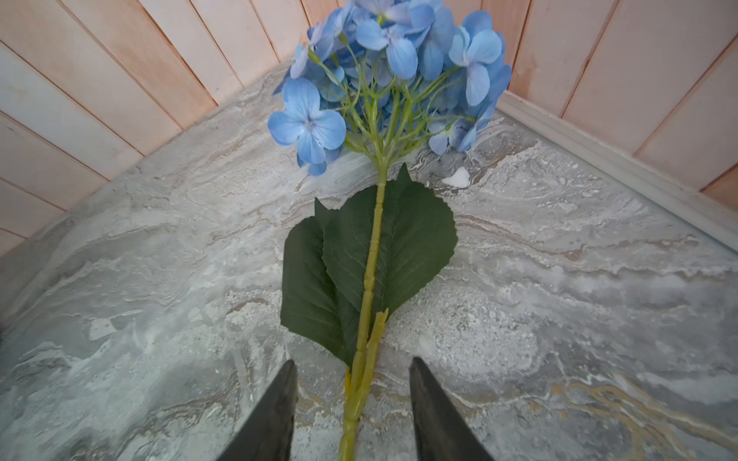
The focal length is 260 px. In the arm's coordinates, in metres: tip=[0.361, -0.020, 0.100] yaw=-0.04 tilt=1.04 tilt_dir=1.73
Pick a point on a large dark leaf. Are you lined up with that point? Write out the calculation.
Large dark leaf: pixel (419, 239)
Spot straight below the gripper: (389, 379)
Offset right in the image: about 0.031 m
Offset up in the image: about 0.080 m
Image right, in the arm's axes = (cos(yaw), sin(yaw)) = (cos(-0.04), sin(-0.04)) = (0.999, -0.040)
Image up, in the arm's axes = (-sin(yaw), cos(yaw)) = (0.040, 0.999)
Move = offset right * image right + offset up * image up = 0.031 * (0.999, -0.040) + 0.080 * (0.040, 0.999) = (0.034, 0.079) m
Target = tip + move = (0.361, -0.020) + (0.034, 0.079) = (0.395, 0.059) m
Distance to move = sqrt(0.034^2 + 0.079^2) = 0.086 m
Lined up (within 0.02 m)? 0.086 >= 0.02, so no
